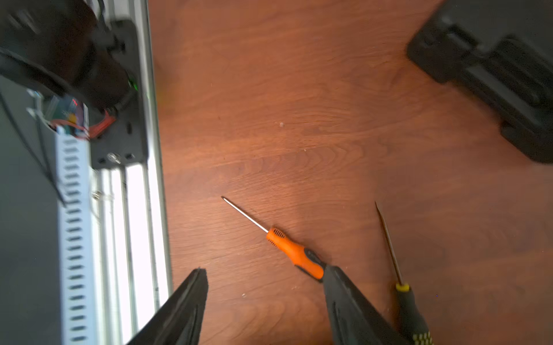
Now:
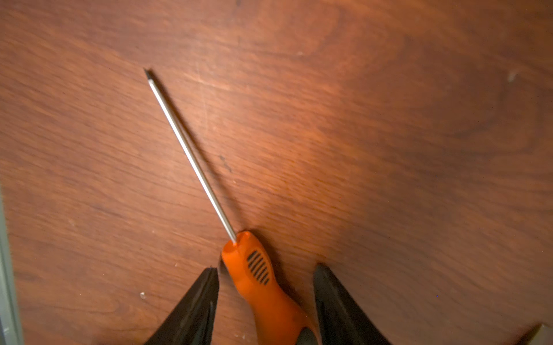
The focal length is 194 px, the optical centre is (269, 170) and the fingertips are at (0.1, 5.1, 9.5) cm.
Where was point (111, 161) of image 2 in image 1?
[216, 233]
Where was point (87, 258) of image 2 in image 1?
[214, 291]
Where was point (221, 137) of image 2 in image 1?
[248, 202]
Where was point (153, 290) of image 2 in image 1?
[247, 288]
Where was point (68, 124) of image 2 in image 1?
[198, 228]
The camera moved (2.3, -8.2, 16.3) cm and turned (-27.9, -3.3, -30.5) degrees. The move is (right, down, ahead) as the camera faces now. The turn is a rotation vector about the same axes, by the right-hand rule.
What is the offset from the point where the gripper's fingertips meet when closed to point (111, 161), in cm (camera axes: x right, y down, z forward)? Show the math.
In image 1: (216, 233)
Lens distortion: small
With the camera's turn undone = (216, 233) rotated by (27.9, 3.3, 30.5) degrees = (228, 108)
Shift in x = 228 - 111 = 117 px
Pixels from centre = 228 - 269 = -41 px
Depth = (focal length * move right - pixels from centre * move ahead) / shift = (194 * 2.3 - (-41) * 16.3) / 117 = (446.2 - (-668.3)) / 117 = 1114.5 / 117 = 9.5 cm
Right of the camera = (x - centre x) * depth / focal length = (111 - 269) * 9.5 / 194 = -7.7 cm
Down from the camera = (y - centre y) * depth / focal length = (161 - 170) * 9.5 / 194 = -0.4 cm
From the fingertips = (right, down, depth) - fingertips = (-7.7, -0.4, 9.5) - (0.1, 5.1, 9.5) = (-7.8, -5.5, 0.0) cm
Between the fingers? no
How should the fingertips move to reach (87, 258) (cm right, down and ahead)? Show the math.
In image 1: (214, 291)
Lens distortion: small
With the camera's turn undone = (214, 291) rotated by (27.9, 3.3, 30.5) degrees = (208, 152)
Shift in x = 208 - 87 = 121 px
Pixels from centre = 208 - 269 = -61 px
Depth = (focal length * move right - pixels from centre * move ahead) / shift = (194 * 2.3 - (-61) * 16.3) / 121 = (446.2 - (-994.3)) / 121 = 1440.5 / 121 = 11.9 cm
Right of the camera ~ -11.2 cm
Down from the camera ~ 5.1 cm
From the fingertips = (right, down, depth) - fingertips = (-11.2, 5.1, 11.9) - (0.1, 5.1, 9.5) = (-11.3, 0.0, 2.4) cm
Between the fingers? no
